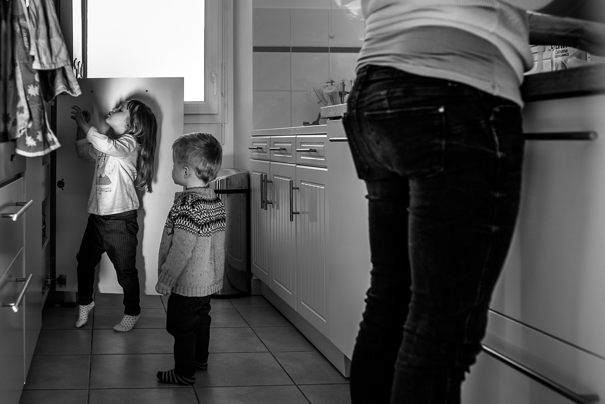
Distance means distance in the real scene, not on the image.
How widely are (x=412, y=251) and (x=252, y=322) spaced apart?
213 cm

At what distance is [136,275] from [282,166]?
86 centimetres

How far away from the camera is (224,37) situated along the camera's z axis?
400cm

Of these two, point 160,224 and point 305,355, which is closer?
point 305,355

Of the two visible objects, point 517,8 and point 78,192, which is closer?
point 517,8

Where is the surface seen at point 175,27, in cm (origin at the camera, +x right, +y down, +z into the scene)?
(-82, -113, 396)

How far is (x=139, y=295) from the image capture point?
2990 mm

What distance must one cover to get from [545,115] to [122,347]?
202 cm

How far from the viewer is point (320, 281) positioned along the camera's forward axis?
7.69 feet

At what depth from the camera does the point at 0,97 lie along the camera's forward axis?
1494mm

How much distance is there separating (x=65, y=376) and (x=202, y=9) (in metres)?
2.63

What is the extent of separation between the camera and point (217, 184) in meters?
3.44

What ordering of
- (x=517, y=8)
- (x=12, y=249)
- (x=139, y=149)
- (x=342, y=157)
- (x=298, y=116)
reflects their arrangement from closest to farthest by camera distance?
(x=517, y=8) → (x=12, y=249) → (x=342, y=157) → (x=139, y=149) → (x=298, y=116)

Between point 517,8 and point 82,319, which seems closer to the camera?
point 517,8

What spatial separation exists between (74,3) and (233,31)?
45.9 inches

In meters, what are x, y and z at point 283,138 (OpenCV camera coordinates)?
(-0.09, -0.31, 2.95)

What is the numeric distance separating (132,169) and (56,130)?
492 millimetres

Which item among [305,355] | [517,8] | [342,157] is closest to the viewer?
[517,8]

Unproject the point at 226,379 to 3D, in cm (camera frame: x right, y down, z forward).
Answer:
(-27, 63, 217)

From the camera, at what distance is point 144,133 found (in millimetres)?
2893

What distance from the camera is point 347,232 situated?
2029mm

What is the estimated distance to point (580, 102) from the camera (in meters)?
0.94

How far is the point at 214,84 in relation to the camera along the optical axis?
13.1ft
